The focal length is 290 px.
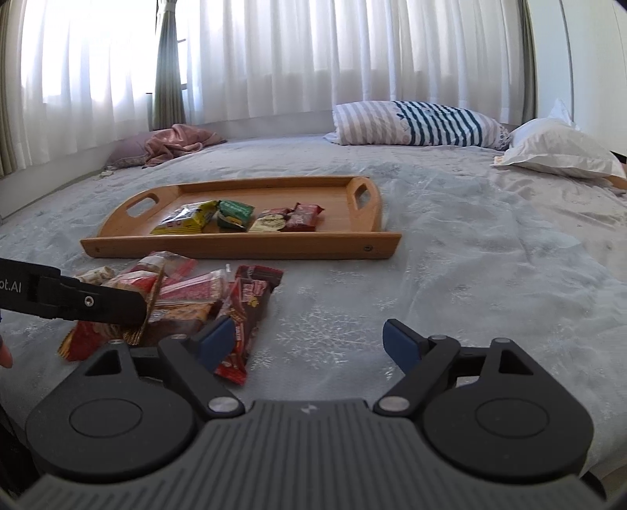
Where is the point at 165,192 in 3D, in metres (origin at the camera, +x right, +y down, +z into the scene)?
(-0.250, -0.100, 0.452)

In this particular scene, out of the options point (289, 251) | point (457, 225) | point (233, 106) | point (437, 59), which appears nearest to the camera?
point (289, 251)

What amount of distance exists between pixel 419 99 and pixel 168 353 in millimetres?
1774

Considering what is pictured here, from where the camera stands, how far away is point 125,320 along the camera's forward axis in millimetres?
122

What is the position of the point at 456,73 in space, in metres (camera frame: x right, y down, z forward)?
(0.852, -1.042, 1.330)

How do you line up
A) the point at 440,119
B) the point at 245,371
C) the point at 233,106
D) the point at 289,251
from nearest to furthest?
the point at 245,371 → the point at 289,251 → the point at 440,119 → the point at 233,106

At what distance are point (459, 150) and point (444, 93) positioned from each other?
2.163 ft

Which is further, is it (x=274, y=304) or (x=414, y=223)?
(x=414, y=223)

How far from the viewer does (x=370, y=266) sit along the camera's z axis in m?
0.252

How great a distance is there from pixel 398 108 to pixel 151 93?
1418 mm

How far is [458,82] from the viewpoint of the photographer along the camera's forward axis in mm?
1353

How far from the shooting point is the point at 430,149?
104.8cm

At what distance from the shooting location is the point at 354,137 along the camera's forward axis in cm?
113.0

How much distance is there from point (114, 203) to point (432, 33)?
5.822ft

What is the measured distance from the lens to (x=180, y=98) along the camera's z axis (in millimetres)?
1519

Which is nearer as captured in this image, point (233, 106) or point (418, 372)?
point (418, 372)

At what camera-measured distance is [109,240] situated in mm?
277

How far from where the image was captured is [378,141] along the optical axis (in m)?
1.134

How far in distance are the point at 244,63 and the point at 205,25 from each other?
1.352 ft

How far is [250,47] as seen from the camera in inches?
56.02

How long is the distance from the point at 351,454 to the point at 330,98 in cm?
174.7

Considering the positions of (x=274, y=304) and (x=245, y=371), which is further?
(x=274, y=304)

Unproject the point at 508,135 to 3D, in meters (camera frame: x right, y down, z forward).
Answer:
(0.953, -0.560, 1.100)
